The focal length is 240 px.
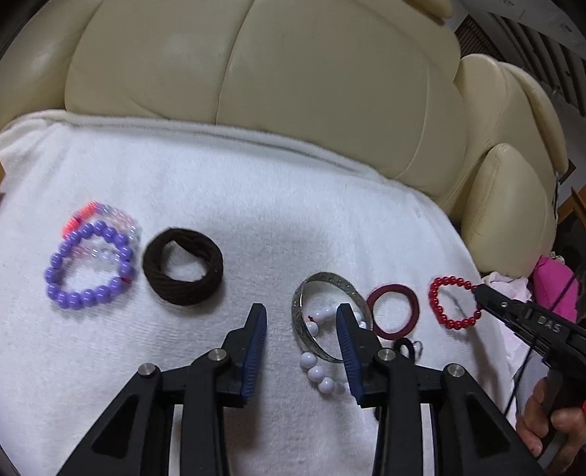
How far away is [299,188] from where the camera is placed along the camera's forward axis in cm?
21.2

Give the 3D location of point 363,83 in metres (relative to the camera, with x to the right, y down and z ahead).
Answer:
(0.084, -0.189, 0.235)

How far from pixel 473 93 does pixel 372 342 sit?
638 mm

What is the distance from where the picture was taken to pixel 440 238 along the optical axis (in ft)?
0.910

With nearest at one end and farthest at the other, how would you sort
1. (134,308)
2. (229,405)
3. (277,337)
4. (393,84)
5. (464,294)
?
(229,405)
(134,308)
(277,337)
(464,294)
(393,84)

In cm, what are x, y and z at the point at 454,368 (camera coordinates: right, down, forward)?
(5.7, 4.6, 6.0)

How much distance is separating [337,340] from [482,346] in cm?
20.7

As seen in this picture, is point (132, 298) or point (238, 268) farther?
point (238, 268)

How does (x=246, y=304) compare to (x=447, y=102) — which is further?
(x=447, y=102)

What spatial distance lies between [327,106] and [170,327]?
0.840ft

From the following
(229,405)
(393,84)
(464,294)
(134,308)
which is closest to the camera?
(229,405)

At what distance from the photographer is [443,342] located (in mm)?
169

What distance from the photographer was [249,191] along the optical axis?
7.31 inches

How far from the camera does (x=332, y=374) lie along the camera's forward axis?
122mm

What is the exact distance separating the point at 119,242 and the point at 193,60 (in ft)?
0.636

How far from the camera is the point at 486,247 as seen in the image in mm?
376

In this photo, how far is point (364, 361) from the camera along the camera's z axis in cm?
7.4

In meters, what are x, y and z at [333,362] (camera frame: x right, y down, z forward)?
(0.023, 0.073, 0.125)

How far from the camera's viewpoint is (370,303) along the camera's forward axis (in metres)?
0.163

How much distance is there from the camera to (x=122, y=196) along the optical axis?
13.6 centimetres

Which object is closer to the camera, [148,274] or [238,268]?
[148,274]

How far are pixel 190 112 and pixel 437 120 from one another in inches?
14.12

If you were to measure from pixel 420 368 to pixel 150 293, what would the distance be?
13.1 cm
